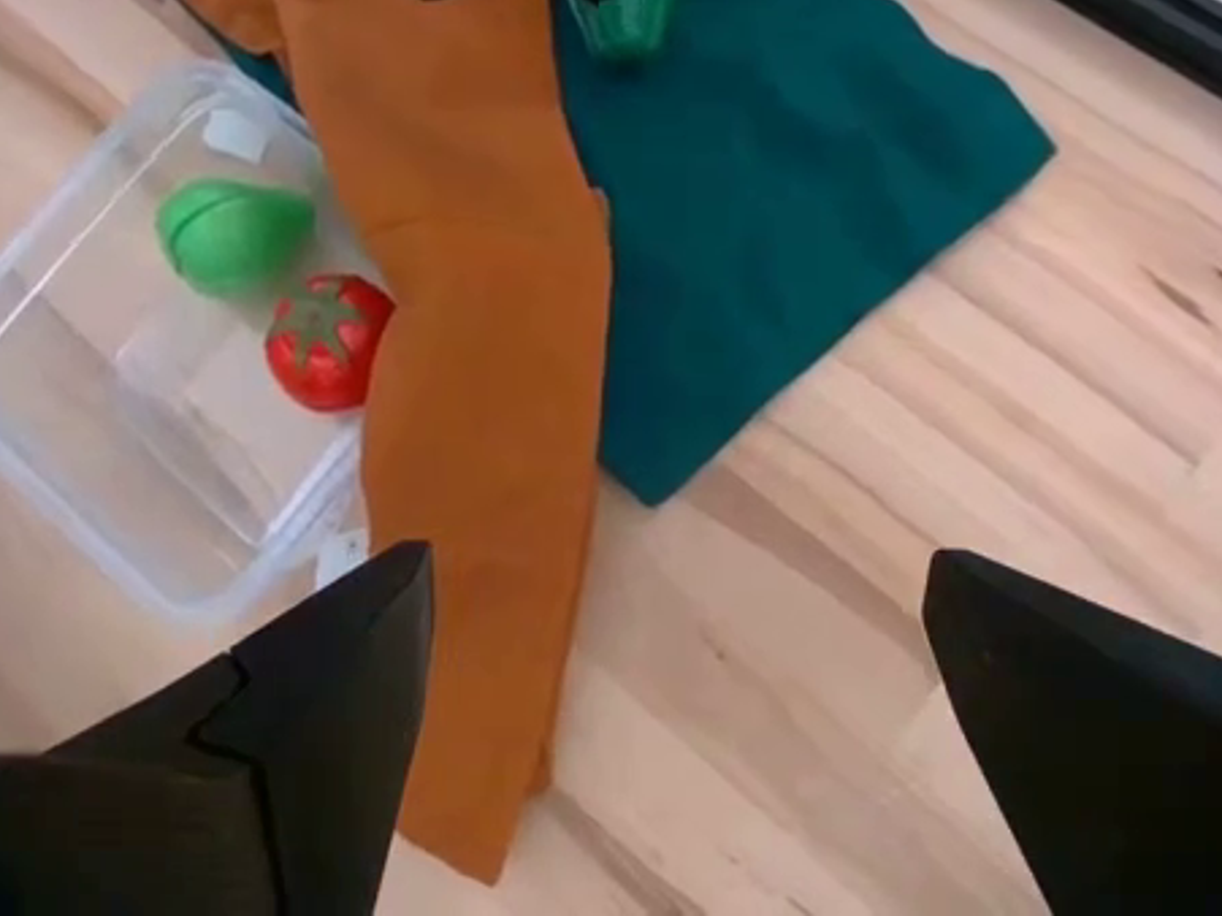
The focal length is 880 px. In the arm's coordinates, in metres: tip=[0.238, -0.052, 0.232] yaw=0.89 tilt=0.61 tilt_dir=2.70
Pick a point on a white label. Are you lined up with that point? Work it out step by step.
White label: at (234, 134)
Going straight down, the gripper lands at: (722, 627)
Offset right in the image: about -0.220 m
Offset up in the image: about 0.229 m
Image right, in the arm's axes = (cos(yaw), sin(yaw)) = (cos(0.89), sin(0.89)) = (0.629, 0.777)
Image up, in the arm's axes = (-sin(yaw), cos(yaw)) = (-0.777, 0.629)
Move = offset right * image right + offset up * image up = -0.220 * (0.629, 0.777) + 0.229 * (-0.777, 0.629) = (-0.316, -0.027) m
Goal = tip + move = (0.238, -0.052) + (-0.316, -0.027) = (-0.078, -0.079) m
Length of the move = sqrt((-0.316)^2 + (-0.027)^2) = 0.317 m
Lined up (within 0.02 m)? 0.317 >= 0.02, so no
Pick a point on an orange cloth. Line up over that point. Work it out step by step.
Orange cloth: at (421, 74)
Going straight down, the gripper lands at: (722, 627)
Offset right in the image: about -0.114 m
Offset up in the image: about 0.222 m
Image right, in the arm's axes = (cos(yaw), sin(yaw)) = (cos(0.89), sin(0.89)) = (0.629, 0.777)
Image up, in the arm's axes = (-sin(yaw), cos(yaw)) = (-0.777, 0.629)
Move = offset right * image right + offset up * image up = -0.114 * (0.629, 0.777) + 0.222 * (-0.777, 0.629) = (-0.244, 0.051) m
Goal = tip + move = (0.238, -0.052) + (-0.244, 0.051) = (-0.006, -0.001) m
Length of the move = sqrt((-0.244)^2 + 0.051^2) = 0.249 m
Lined up already (within 0.02 m)? 0.249 >= 0.02, so no
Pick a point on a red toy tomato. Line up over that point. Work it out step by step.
Red toy tomato: at (331, 318)
Going straight down, the gripper lands at: (722, 627)
Offset right in the image: about -0.140 m
Offset up in the image: about 0.113 m
Image right, in the arm's axes = (cos(yaw), sin(yaw)) = (cos(0.89), sin(0.89)) = (0.629, 0.777)
Image up, in the arm's axes = (-sin(yaw), cos(yaw)) = (-0.777, 0.629)
Move = offset right * image right + offset up * image up = -0.140 * (0.629, 0.777) + 0.113 * (-0.777, 0.629) = (-0.176, -0.038) m
Goal = tip + move = (0.238, -0.052) + (-0.176, -0.038) = (0.062, -0.090) m
Length of the move = sqrt((-0.176)^2 + (-0.038)^2) = 0.180 m
Lined up already (within 0.02 m)? 0.180 >= 0.02, so no
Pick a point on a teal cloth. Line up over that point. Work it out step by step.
Teal cloth: at (806, 147)
Going straight down, the gripper lands at: (722, 627)
Offset right in the image: about 0.043 m
Offset up in the image: about 0.198 m
Image right, in the arm's axes = (cos(yaw), sin(yaw)) = (cos(0.89), sin(0.89)) = (0.629, 0.777)
Image up, in the arm's axes = (-sin(yaw), cos(yaw)) = (-0.777, 0.629)
Move = offset right * image right + offset up * image up = 0.043 * (0.629, 0.777) + 0.198 * (-0.777, 0.629) = (-0.127, 0.158) m
Goal = tip + move = (0.238, -0.052) + (-0.127, 0.158) = (0.111, 0.106) m
Length of the move = sqrt((-0.127)^2 + 0.158^2) = 0.203 m
Lined up already (within 0.02 m)? 0.203 >= 0.02, so no
